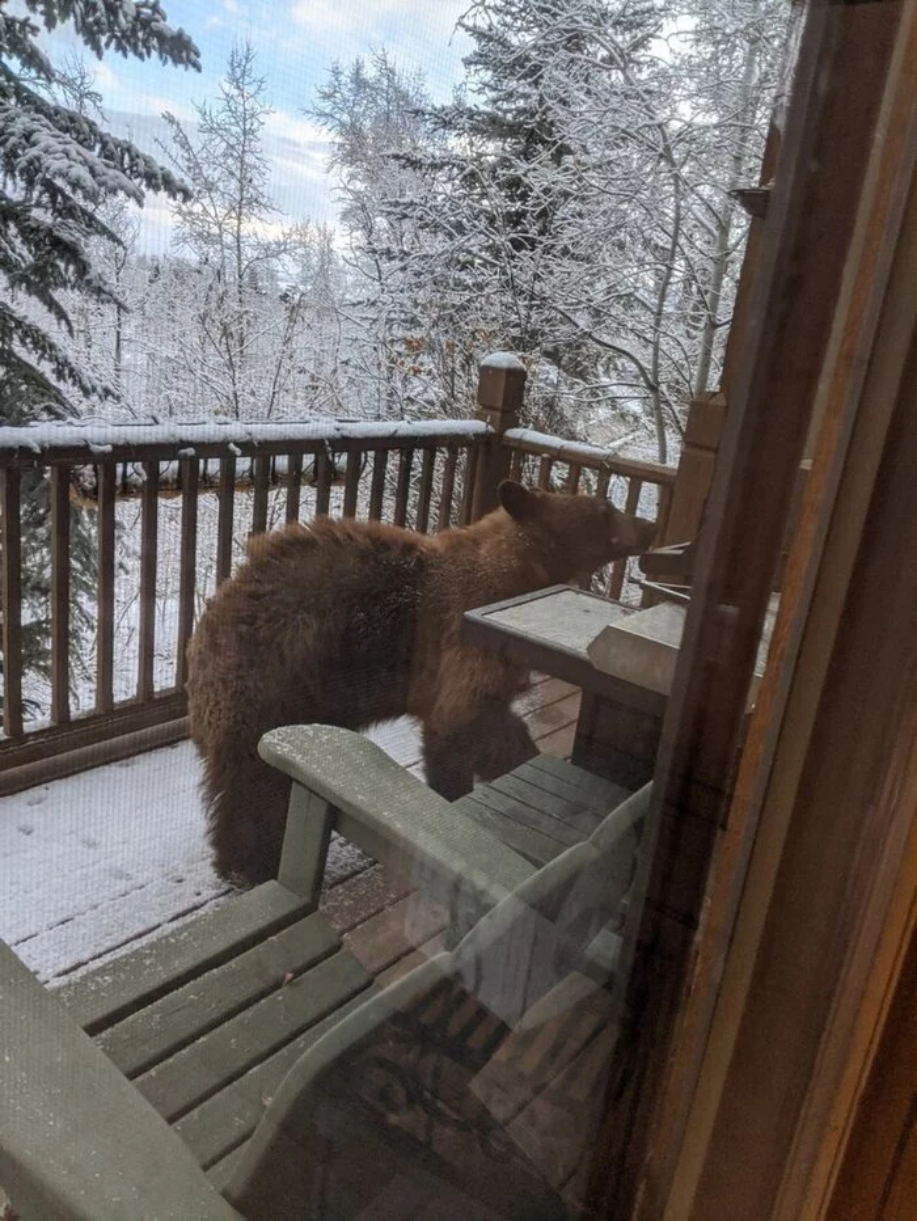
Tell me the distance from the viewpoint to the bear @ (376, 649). It's roughly 2.64 meters from the lens.
